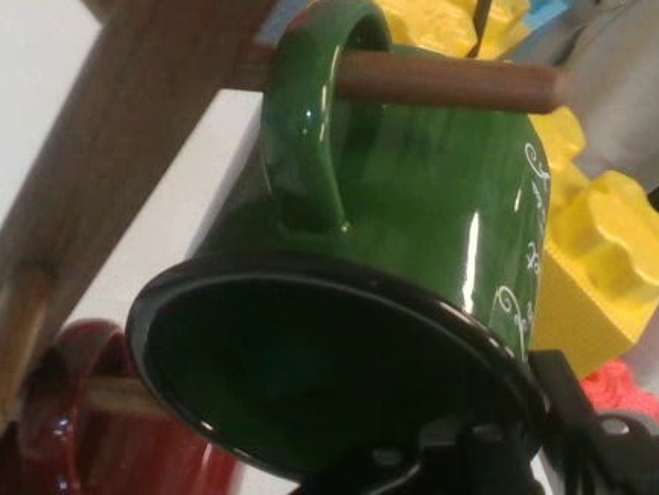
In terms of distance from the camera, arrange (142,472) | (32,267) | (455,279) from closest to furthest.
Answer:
(455,279), (32,267), (142,472)

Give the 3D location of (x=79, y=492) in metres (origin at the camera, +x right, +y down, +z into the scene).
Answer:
(-0.069, 0.068, 0.258)

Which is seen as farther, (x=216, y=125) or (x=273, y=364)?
(x=216, y=125)

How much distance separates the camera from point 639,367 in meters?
1.053

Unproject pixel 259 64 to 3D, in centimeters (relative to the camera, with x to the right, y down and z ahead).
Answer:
(-1.2, -3.2, 16.4)

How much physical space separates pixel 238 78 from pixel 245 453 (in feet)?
0.293

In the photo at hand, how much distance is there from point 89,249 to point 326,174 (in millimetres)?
67

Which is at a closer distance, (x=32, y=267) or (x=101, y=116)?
(x=101, y=116)

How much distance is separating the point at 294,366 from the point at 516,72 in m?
0.087

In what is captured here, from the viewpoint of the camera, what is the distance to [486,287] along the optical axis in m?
0.167

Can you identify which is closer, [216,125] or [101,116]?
[101,116]

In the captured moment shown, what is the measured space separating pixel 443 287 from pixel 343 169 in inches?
1.28

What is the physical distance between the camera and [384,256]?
161 millimetres

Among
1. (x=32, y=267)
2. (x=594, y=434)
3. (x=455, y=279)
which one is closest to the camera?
(x=594, y=434)

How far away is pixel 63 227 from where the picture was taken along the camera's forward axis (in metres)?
0.195

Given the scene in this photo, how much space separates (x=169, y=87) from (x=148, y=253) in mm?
310

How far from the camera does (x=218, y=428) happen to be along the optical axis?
208mm

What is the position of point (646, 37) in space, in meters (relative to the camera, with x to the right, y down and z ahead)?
(0.305, -0.203, 0.884)

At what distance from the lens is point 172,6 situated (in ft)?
0.506

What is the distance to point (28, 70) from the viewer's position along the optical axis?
49.5 centimetres

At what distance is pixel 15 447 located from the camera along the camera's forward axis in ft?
0.875

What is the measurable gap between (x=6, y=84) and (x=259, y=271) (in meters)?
0.368

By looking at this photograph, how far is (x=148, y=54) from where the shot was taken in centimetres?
16.2
